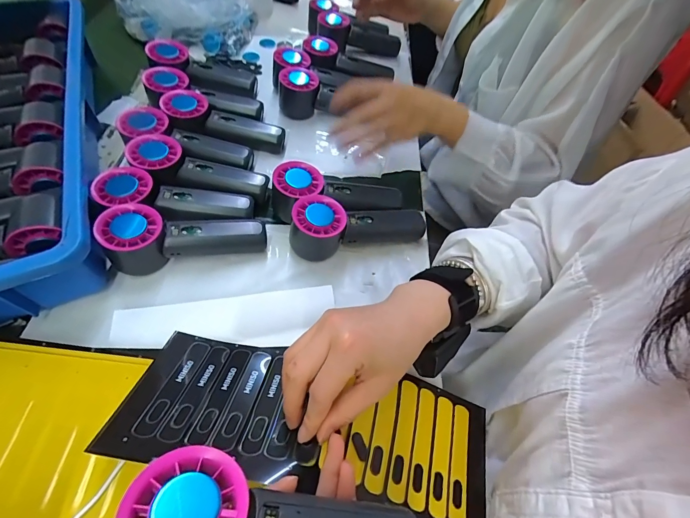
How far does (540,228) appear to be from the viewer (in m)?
0.337

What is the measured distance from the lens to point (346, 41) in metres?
0.643

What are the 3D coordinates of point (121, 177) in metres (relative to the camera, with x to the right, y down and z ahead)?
(-0.240, -0.087, 0.373)

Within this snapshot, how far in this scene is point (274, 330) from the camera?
1.145ft

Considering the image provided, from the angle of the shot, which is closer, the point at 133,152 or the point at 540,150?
the point at 133,152

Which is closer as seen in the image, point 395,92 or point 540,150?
point 395,92

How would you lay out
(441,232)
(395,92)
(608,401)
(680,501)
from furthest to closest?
(441,232) → (395,92) → (608,401) → (680,501)

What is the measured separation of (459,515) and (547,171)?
410 millimetres

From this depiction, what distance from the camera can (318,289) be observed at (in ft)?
1.197

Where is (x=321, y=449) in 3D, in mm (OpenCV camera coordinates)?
(-16, 131, 239)

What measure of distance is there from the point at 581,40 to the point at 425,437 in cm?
46.0

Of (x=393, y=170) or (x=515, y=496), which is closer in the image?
(x=515, y=496)

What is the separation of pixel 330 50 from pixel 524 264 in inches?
18.59

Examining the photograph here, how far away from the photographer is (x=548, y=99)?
1.511ft

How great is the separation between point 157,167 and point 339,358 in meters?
0.309

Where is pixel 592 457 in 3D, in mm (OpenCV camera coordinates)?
(144, 115, 202)

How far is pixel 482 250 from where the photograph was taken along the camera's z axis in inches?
12.03

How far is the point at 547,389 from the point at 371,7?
0.607 metres

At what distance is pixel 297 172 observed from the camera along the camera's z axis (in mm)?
399

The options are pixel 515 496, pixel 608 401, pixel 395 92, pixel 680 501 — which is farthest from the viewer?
pixel 395 92

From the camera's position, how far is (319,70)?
54.5 cm

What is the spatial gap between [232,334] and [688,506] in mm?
321

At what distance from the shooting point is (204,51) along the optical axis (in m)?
0.604
